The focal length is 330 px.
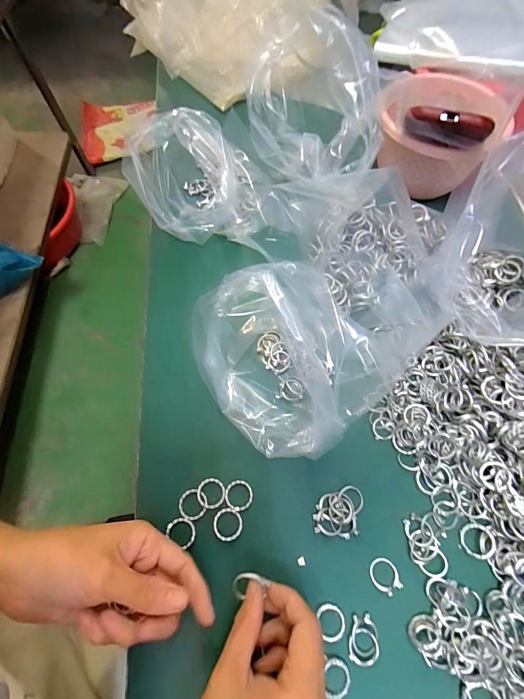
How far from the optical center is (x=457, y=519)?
277 mm

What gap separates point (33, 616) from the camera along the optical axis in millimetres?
204

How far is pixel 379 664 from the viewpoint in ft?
0.79

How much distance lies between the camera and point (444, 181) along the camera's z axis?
405mm

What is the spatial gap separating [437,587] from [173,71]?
2.499ft

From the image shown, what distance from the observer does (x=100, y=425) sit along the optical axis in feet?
3.37

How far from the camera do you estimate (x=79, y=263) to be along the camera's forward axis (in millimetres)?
1284

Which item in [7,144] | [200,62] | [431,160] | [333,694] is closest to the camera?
[333,694]

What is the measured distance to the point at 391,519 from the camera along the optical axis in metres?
0.28

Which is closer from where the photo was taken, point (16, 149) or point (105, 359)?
point (105, 359)

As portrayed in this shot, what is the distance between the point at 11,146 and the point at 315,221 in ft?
4.87

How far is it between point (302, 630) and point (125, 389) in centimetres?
98.7

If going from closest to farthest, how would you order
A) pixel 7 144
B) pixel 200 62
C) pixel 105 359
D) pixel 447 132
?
pixel 447 132, pixel 200 62, pixel 105 359, pixel 7 144

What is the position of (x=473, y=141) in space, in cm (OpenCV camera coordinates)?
(20.4, -20.0, 32.2)

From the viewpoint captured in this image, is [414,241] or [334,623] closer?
[334,623]

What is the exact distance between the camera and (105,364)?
3.714 ft

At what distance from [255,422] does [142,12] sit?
0.75 m

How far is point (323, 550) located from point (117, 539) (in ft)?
0.52

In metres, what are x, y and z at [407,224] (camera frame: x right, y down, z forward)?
(0.157, -0.135, 0.360)

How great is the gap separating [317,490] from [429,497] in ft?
0.32

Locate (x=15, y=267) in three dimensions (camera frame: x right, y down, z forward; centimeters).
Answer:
(-66.7, -22.3, 90.6)

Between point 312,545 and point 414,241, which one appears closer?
point 312,545

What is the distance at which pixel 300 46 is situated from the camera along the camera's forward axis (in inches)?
12.11
